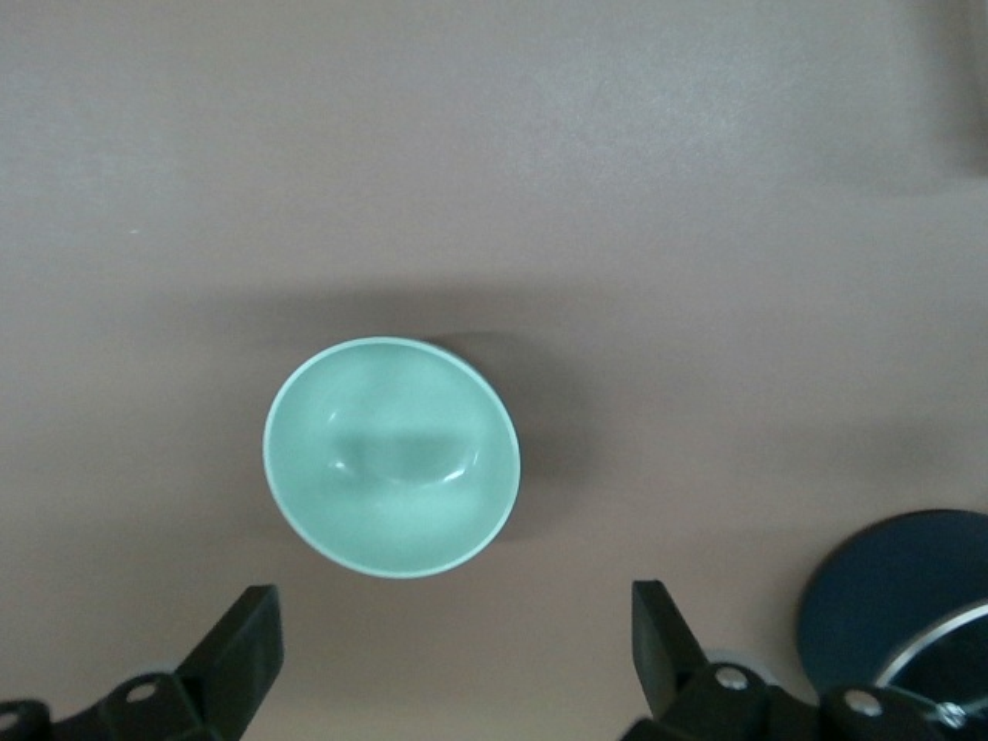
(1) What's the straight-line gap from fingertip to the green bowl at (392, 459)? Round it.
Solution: About 21 cm.
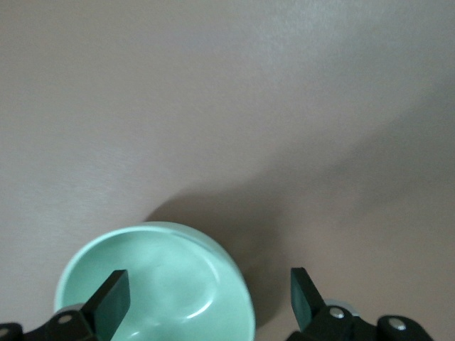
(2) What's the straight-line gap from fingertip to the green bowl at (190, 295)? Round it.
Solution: About 8 cm.
